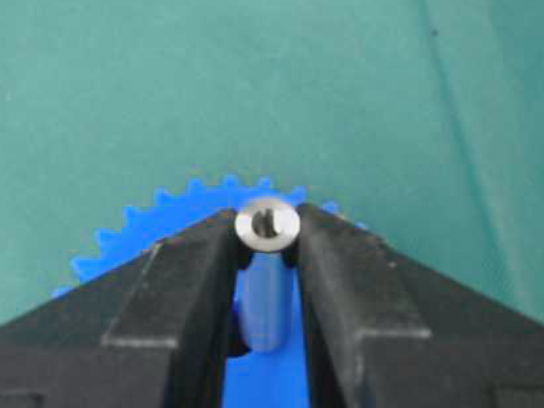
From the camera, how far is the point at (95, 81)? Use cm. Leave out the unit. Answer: 26.7
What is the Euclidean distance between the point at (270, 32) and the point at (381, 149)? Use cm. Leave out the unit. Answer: 5.3
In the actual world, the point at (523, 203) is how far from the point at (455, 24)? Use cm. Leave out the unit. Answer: 6.4
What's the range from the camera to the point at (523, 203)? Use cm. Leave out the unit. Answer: 24.7
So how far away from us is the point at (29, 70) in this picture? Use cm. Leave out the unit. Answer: 26.9
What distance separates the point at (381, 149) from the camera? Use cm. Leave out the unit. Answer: 25.5
